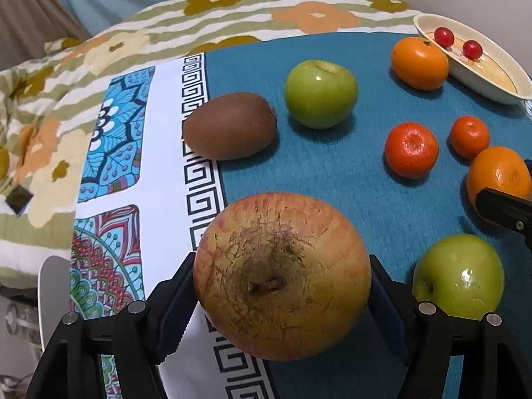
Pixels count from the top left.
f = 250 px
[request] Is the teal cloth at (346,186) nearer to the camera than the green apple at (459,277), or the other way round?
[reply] The green apple.
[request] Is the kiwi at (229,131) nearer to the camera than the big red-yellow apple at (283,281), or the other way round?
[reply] The big red-yellow apple.
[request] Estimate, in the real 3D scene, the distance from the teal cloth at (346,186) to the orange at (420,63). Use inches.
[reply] 5.5 in.
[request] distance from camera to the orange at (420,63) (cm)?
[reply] 18.3 cm.
